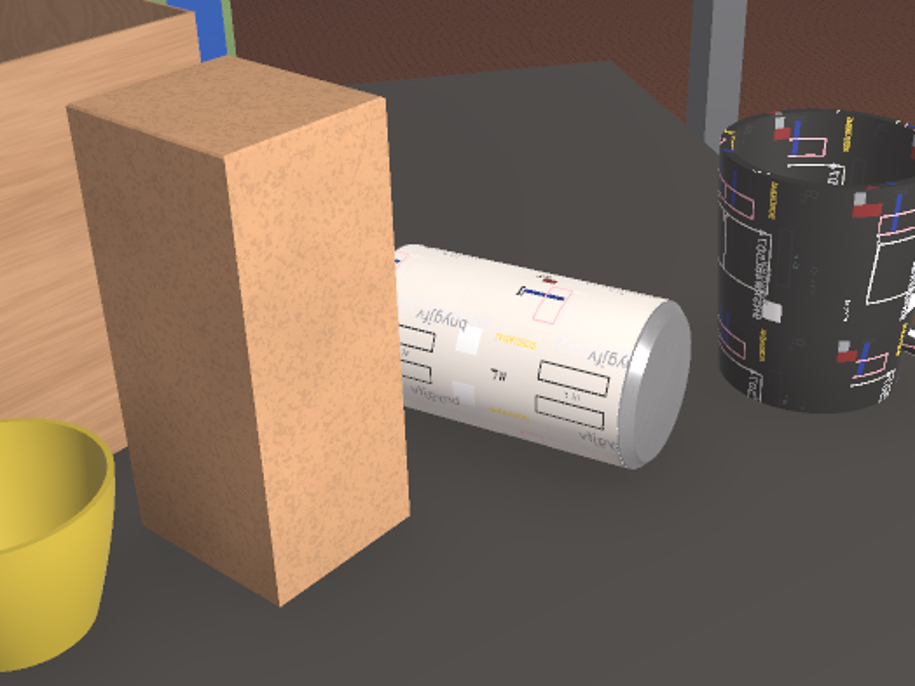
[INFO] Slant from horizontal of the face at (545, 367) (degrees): 63
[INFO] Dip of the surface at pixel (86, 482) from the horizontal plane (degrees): 78
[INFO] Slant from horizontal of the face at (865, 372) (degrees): 85
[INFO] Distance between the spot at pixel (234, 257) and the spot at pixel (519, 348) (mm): 140
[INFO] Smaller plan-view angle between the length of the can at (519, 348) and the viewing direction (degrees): 59
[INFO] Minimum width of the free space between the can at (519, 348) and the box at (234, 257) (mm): 32
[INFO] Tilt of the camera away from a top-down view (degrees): 61
